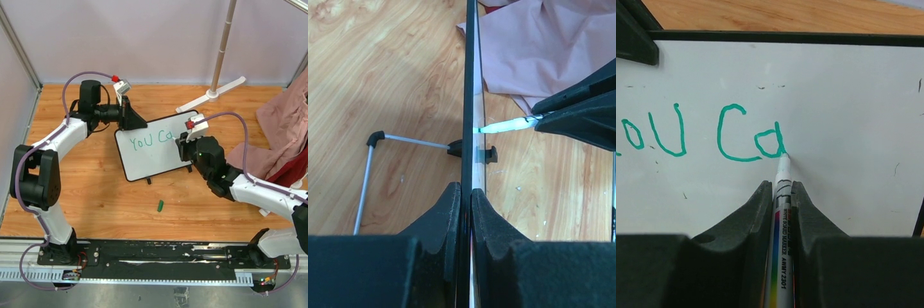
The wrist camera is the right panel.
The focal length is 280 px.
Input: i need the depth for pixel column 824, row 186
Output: ~199 mm
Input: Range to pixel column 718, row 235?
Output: ~79 mm
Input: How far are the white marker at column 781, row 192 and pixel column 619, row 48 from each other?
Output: ~130 mm
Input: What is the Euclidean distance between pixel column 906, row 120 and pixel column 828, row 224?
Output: ~106 mm
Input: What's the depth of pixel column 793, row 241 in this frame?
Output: ~106 mm
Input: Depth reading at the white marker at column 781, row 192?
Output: ~137 mm
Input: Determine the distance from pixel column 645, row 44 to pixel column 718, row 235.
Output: ~138 mm
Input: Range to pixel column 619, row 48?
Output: ~171 mm
